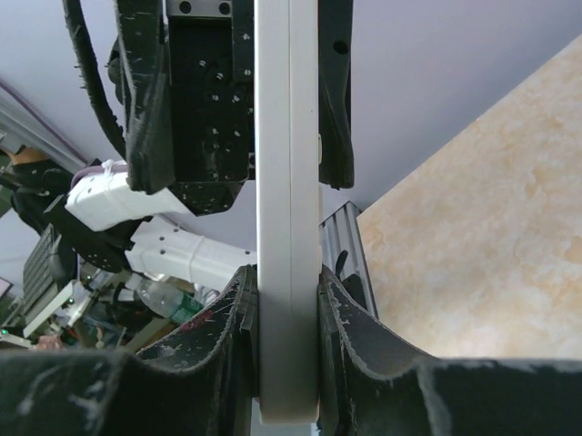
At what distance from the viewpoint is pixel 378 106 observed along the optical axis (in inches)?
27.11

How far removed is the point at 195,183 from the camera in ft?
0.688

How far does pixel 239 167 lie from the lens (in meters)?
0.211

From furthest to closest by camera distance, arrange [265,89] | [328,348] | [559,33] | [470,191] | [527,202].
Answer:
[559,33], [470,191], [527,202], [265,89], [328,348]

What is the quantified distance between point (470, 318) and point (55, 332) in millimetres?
3257

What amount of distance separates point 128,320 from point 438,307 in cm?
324.1

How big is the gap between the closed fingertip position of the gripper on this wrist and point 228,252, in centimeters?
34.5

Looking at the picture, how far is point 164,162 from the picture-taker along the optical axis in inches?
6.51

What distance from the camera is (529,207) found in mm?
453

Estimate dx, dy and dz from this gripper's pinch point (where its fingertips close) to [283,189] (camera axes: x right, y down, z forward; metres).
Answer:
(-0.002, -0.030, -0.031)

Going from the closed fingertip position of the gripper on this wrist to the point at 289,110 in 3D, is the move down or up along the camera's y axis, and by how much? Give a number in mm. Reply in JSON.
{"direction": "up", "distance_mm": 54}

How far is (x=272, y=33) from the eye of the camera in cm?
11.8

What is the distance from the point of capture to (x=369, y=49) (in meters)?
0.636

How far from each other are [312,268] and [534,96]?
1.944 feet

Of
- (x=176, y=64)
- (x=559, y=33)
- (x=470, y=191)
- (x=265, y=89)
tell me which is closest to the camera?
(x=265, y=89)

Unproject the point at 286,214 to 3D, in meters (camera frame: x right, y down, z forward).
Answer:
(-0.001, -0.001, 0.117)

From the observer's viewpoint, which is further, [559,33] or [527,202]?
[559,33]

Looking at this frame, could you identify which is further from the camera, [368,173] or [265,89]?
[368,173]

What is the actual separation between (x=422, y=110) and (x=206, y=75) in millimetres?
568

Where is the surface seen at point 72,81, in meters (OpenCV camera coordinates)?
(-0.373, -0.233, 0.675)

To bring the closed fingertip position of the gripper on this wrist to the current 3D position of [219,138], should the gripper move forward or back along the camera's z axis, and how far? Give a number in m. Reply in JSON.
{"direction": "forward", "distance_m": 0.059}

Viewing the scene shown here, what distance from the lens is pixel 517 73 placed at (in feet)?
2.119

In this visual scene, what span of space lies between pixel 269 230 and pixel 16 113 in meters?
0.778

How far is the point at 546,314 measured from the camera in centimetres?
36.5

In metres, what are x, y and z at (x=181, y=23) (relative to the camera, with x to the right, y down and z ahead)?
(-0.057, -0.102, 0.206)

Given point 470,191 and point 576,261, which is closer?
point 576,261

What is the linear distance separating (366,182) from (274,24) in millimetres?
672
